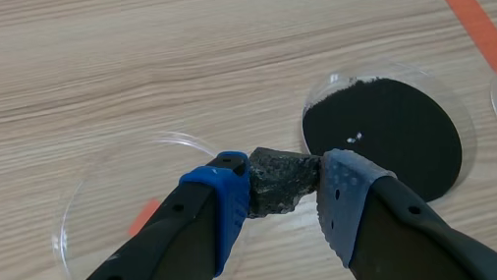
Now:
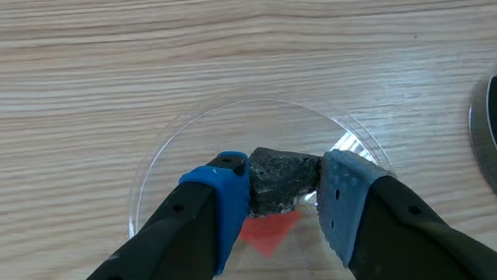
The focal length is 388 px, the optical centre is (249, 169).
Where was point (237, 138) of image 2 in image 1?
[134, 172]
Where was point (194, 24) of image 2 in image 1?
[99, 95]
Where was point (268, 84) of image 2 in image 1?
[154, 131]
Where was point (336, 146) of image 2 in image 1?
hidden
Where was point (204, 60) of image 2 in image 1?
[107, 120]
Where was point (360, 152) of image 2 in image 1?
hidden
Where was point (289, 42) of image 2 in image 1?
[168, 100]
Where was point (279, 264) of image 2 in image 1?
hidden
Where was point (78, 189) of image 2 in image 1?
[16, 225]
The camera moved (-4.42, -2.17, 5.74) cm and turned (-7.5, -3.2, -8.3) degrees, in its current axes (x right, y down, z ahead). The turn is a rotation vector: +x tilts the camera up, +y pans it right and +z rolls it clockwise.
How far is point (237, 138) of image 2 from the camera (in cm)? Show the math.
Match in image 1: (134, 172)
Lens distortion: small
Corrected for the turn = (134, 172) rotated by (7.5, 3.2, 8.3) degrees = (161, 106)
Shift in x = 161 − 237 = -76 px
Pixels from centre = 161 − 249 = -88 px
Depth = (focal length × move right − pixels from centre × move ahead) / shift = (388 × (-4.42) − (-88) × 5.74) / (-76) = (-1714.96 − (-505.12)) / (-76) = -1209.84 / (-76) = 15.9 cm
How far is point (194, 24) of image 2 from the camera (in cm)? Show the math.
Match in image 1: (99, 95)
Lens distortion: small
Corrected for the turn = (99, 95) rotated by (7.5, 3.2, 8.3) degrees = (134, 23)
Shift in x = 134 − 194 = -60 px
Pixels from centre = 134 − 249 = -115 px
Depth = (focal length × move right − pixels from centre × move ahead) / shift = (388 × (-4.42) − (-115) × 5.74) / (-60) = (-1714.96 − (-660.1)) / (-60) = -1054.86 / (-60) = 17.6 cm
